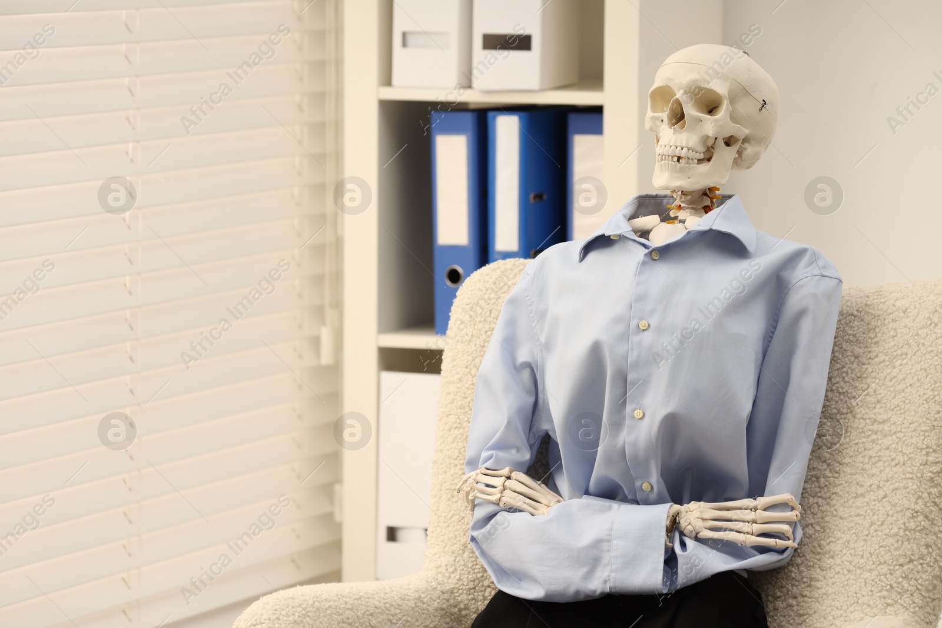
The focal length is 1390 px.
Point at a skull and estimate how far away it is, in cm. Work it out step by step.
Location: (709, 117)
Endpoints: (676, 188), (739, 51)
Span in the image = √((739 − 676)² + (188 − 51)²) = 151 px
Physical span ≈ 19.4 cm
Depth = focal length × physical span ÷ span in the image = 1390 × 19.4 ÷ 151 = 178.6 cm
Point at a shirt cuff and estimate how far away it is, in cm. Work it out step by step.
Location: (639, 549)
Endpoints: (634, 593), (643, 505)
Span in the image = √((643 − 634)² + (593 − 505)²) = 88 px
Physical span ≈ 10.6 cm
Depth = focal length × physical span ÷ span in the image = 1390 × 10.6 ÷ 88 = 167.4 cm
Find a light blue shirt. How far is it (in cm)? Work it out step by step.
Location: (665, 364)
Endpoints: (510, 590), (767, 235)
Span in the image = √((767 − 510)² + (590 − 235)²) = 438 px
Physical span ≈ 54.8 cm
Depth = focal length × physical span ÷ span in the image = 1390 × 54.8 ÷ 438 = 173.9 cm
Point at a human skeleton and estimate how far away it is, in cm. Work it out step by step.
Location: (687, 165)
Endpoints: (665, 541), (718, 48)
Span in the image = √((718 − 665)² + (541 − 48)²) = 496 px
Physical span ≈ 63.7 cm
Depth = focal length × physical span ÷ span in the image = 1390 × 63.7 ÷ 496 = 178.5 cm
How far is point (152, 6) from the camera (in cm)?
233.3
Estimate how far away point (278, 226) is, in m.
2.614
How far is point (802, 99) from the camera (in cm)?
254.7
